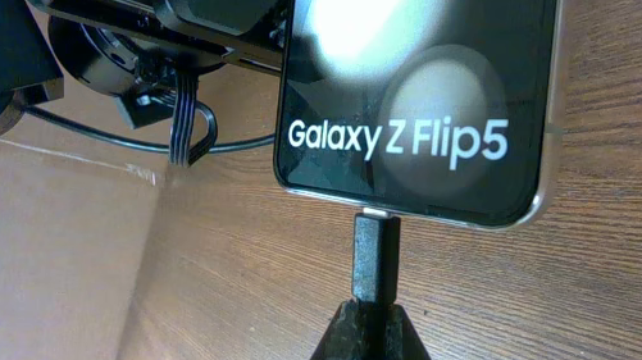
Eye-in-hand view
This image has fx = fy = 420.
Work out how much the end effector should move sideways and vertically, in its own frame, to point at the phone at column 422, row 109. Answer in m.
right: 0.009, up: 0.047
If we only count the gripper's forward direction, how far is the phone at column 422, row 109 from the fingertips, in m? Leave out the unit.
0.011
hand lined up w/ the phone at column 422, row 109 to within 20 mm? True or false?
False.
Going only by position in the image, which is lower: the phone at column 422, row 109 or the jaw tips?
The jaw tips.
